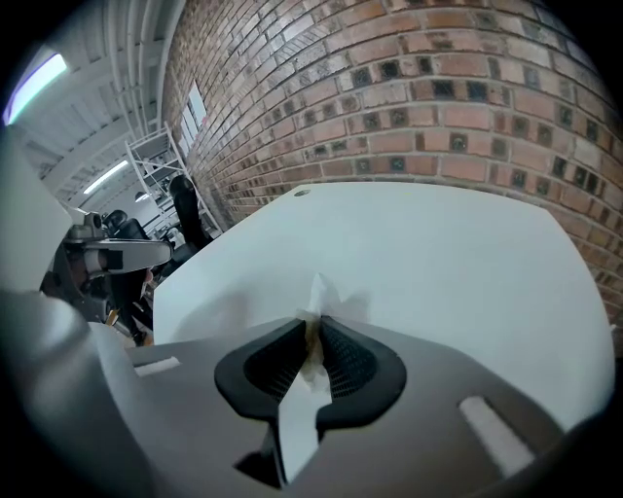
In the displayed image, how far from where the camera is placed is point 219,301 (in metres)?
0.19

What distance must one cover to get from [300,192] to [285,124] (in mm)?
264

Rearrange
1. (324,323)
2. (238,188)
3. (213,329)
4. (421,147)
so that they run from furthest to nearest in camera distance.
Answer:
1. (238,188)
2. (421,147)
3. (213,329)
4. (324,323)

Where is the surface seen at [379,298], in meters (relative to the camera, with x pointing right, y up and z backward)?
(0.067, -0.054, -0.137)

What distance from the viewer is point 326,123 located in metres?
0.36

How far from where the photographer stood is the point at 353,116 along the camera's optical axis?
311mm

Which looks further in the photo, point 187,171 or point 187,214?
point 187,171

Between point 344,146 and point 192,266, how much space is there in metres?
0.52

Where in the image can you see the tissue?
(317,298)

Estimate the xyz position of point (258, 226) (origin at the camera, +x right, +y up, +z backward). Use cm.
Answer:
(-13.8, 4.8, -35.3)

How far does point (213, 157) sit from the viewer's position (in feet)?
2.92

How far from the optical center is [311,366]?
9.7cm

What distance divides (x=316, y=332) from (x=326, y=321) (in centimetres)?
1.5

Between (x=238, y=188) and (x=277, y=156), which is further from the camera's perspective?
(x=238, y=188)

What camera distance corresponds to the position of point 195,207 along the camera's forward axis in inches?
44.31

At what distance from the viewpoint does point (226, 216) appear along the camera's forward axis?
150.4 cm

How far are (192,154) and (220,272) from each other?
1.75 meters

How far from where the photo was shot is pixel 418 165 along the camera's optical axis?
0.30 metres
